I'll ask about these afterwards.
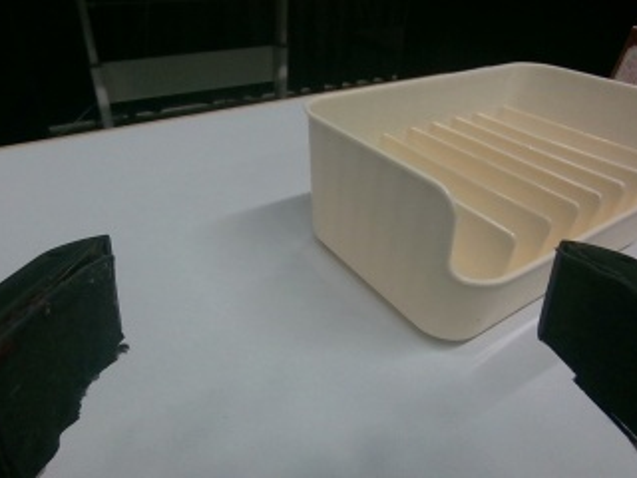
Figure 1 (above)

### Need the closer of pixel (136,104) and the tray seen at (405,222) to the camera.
The tray seen at (405,222) sits closer.

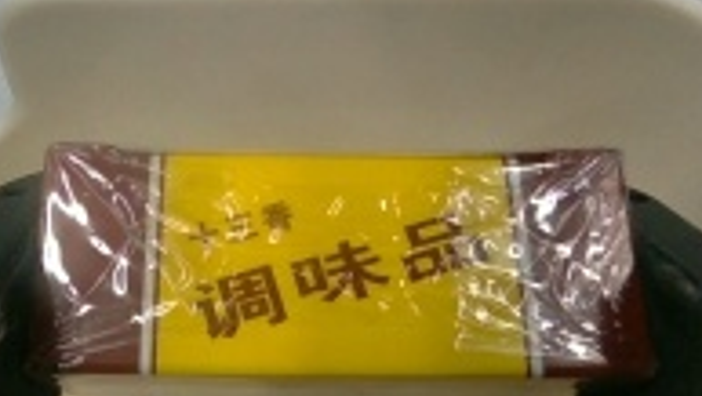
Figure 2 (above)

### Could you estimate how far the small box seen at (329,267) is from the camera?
That's 7.8 cm.

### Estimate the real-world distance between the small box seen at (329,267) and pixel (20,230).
Looks like 3.1 cm.

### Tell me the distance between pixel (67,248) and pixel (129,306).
~0.8 cm

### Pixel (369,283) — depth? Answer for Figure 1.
Roughly 26.9 cm.

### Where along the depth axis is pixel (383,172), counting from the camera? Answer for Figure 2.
About 7.9 cm.

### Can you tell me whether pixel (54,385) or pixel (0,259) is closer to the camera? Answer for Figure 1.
Pixel (54,385) is closer.

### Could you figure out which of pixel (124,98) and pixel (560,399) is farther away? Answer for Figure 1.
It would be pixel (124,98).

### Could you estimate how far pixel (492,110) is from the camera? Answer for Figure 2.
The camera is 15.2 cm from pixel (492,110).

